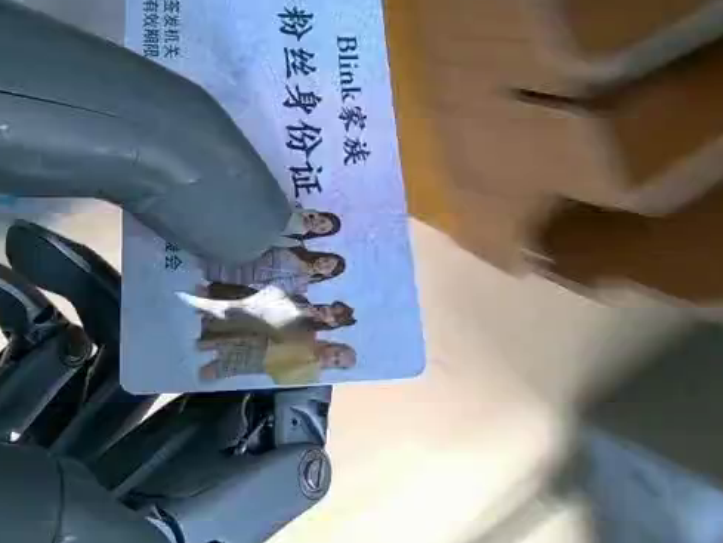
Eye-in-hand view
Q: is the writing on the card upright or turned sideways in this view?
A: it's turned sideways, with the lines of text running down the picture.
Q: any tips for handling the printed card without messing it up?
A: hold it gently by the edges so it doesn't bend or get scratched.
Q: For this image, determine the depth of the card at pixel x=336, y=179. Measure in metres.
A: around 0.125 meters
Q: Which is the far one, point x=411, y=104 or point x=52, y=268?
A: point x=411, y=104
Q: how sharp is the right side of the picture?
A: it's very blurry there, with the brown and grey shapes smeared.
